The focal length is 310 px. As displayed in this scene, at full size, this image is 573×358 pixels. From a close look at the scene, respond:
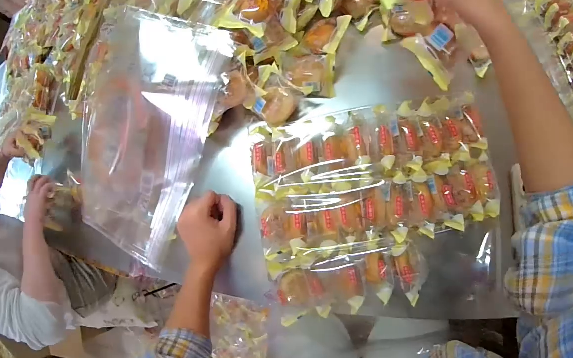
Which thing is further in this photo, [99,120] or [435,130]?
[99,120]

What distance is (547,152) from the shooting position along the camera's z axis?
0.200m

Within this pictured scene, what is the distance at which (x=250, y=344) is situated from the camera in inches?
44.78

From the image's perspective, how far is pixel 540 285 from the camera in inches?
7.42

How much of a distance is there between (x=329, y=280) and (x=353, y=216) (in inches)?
3.80

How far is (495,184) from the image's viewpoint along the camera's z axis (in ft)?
1.154

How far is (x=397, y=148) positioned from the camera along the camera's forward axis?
393mm

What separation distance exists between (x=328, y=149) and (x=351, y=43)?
210 millimetres

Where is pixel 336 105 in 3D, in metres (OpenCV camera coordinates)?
(0.081, -0.123, 0.500)

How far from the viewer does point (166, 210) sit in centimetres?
48.9

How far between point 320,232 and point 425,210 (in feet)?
0.474

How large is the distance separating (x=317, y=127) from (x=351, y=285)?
217mm

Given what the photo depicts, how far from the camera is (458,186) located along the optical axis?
366 mm

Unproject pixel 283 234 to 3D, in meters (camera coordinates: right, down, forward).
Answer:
(-0.004, 0.075, 0.420)

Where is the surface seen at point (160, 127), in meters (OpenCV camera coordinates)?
(-0.200, -0.079, 0.452)

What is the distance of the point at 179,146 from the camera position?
47.8 centimetres

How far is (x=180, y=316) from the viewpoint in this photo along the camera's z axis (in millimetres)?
380

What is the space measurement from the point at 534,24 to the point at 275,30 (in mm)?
527

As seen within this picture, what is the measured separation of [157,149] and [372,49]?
395mm
